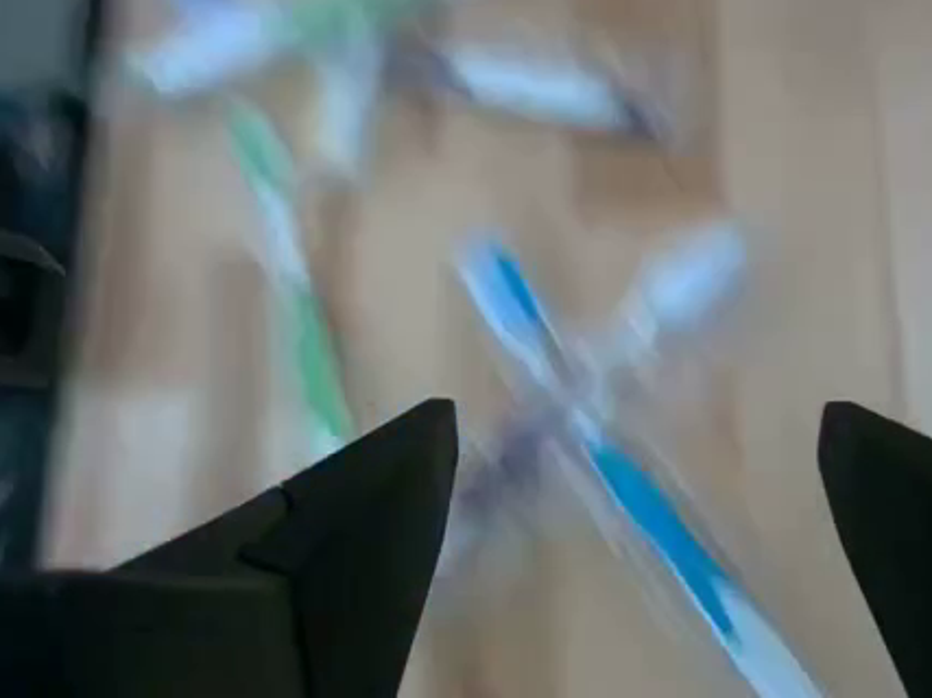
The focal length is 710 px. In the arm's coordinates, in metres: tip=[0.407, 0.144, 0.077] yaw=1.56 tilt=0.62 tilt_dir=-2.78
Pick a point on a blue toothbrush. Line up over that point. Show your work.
Blue toothbrush: at (605, 459)
Spot straight below the gripper: (690, 444)
Offset right in the image: about -0.024 m
Offset up in the image: about -0.004 m
Image right, in the arm's axes = (cos(yaw), sin(yaw)) = (cos(1.56), sin(1.56)) = (0.011, 1.000)
Image up, in the arm's axes = (-sin(yaw), cos(yaw)) = (-1.000, 0.011)
Move = offset right * image right + offset up * image up = -0.024 * (0.011, 1.000) + (-0.004) * (-1.000, 0.011) = (0.004, -0.024) m
Goal = tip + move = (0.407, 0.144) + (0.004, -0.024) = (0.411, 0.120) m
Length of the move = sqrt(0.004^2 + (-0.024)^2) = 0.024 m
Lined up to begin with (within 0.02 m)? 0.024 >= 0.02, so no
